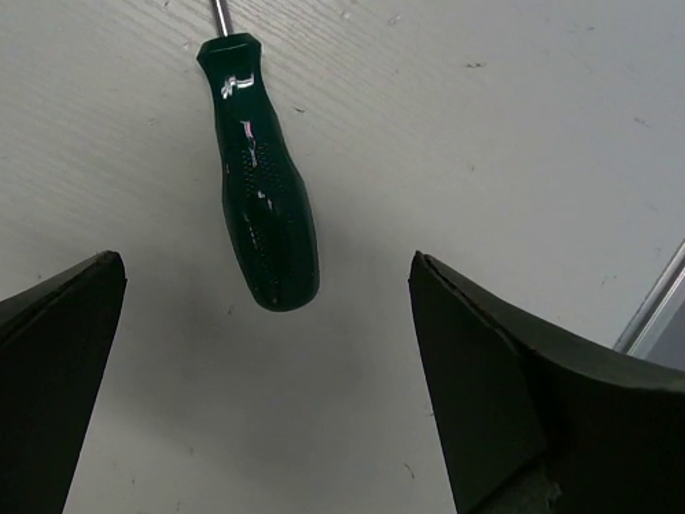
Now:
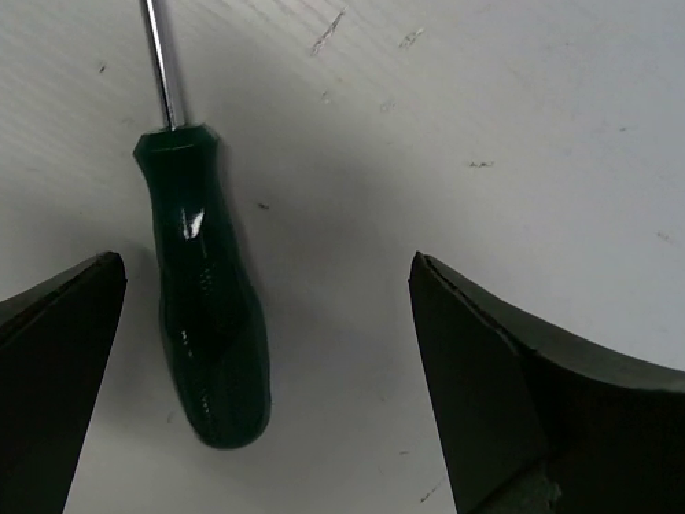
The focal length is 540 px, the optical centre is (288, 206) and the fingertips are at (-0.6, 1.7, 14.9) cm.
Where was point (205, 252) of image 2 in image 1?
[257, 132]
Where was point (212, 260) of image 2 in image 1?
[263, 139]
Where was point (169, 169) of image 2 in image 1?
[224, 67]
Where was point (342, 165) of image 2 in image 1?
[361, 72]
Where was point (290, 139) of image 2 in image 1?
[317, 51]
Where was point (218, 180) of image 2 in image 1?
[263, 83]
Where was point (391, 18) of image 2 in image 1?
out of view
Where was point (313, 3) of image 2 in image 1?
out of view
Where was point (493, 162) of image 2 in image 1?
[485, 63]
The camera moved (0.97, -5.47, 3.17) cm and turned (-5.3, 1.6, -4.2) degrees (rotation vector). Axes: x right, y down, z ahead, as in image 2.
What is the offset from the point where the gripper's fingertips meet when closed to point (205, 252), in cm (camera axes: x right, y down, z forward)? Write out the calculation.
In image 1: (257, 132)
Lens distortion: small
Corrected for the turn = (257, 132) rotated by (5.3, -1.6, 4.2) degrees = (249, 77)
Shift in y = 77 - 252 = -175 px
Pixels from centre = 77 - 206 = -129 px
Depth = (focal length * move down - pixels from centre * move ahead) / shift = (540 * (-5.47) - (-129) * 3.17) / (-175) = (-2953.8 - (-408.93)) / (-175) = -2544.87 / (-175) = 14.5 cm
Right of the camera = (x - centre x) * depth / focal length = (205 - 288) * 14.5 / 540 = -2.2 cm
Down from the camera = (y - centre y) * depth / focal length = (252 - 206) * 14.5 / 540 = 1.2 cm
From the fingertips = (right, down, depth) - fingertips = (-2.2, 1.2, 14.5) - (-0.6, 1.7, 14.9) = (-1.6, -0.5, -0.4) cm
Between the fingers? yes
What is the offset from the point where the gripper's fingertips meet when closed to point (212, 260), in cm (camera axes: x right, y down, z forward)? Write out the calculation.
In image 1: (263, 139)
Lens distortion: small
Corrected for the turn = (263, 139) rotated by (5.3, -1.6, 4.2) degrees = (254, 85)
Shift in y = 85 - 260 = -175 px
Pixels from centre = 85 - 206 = -121 px
Depth = (focal length * move down - pixels from centre * move ahead) / shift = (540 * (-5.47) - (-121) * 3.17) / (-175) = (-2953.8 - (-383.57)) / (-175) = -2570.23 / (-175) = 14.7 cm
Right of the camera = (x - centre x) * depth / focal length = (212 - 288) * 14.7 / 540 = -2.1 cm
Down from the camera = (y - centre y) * depth / focal length = (260 - 206) * 14.7 / 540 = 1.5 cm
From the fingertips = (right, down, depth) - fingertips = (-2.1, 1.5, 14.7) - (-0.6, 1.7, 14.9) = (-1.5, -0.2, -0.2) cm
Between the fingers? yes
